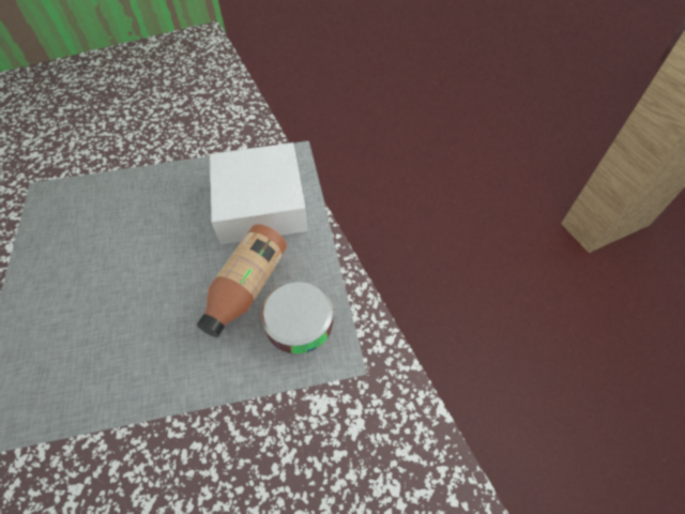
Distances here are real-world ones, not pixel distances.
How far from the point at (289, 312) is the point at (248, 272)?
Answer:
7 cm
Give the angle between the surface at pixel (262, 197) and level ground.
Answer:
0°
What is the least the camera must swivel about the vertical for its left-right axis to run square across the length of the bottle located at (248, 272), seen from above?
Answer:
25°
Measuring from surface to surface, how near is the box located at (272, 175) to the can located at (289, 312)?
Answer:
10 cm
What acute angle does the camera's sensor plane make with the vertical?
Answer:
56°
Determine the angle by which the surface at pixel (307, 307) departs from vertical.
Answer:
90°
